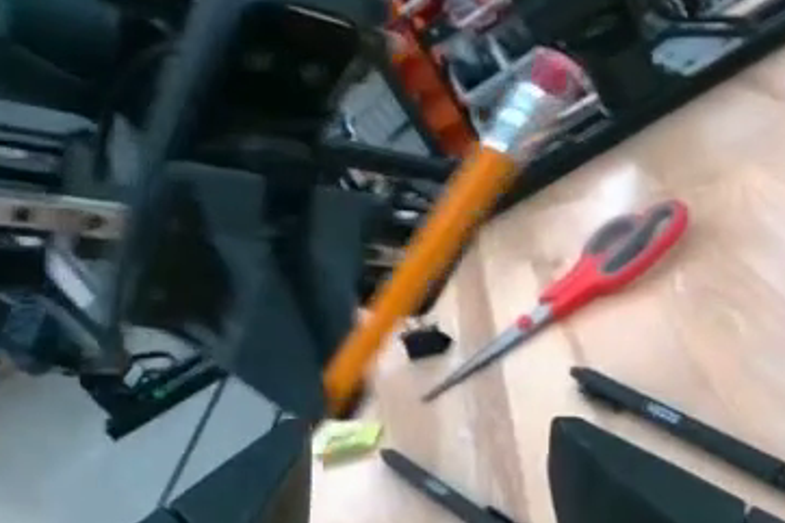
fingers to the pencil at (447,215) how far
Report lengths in millimetres. Number only. 58
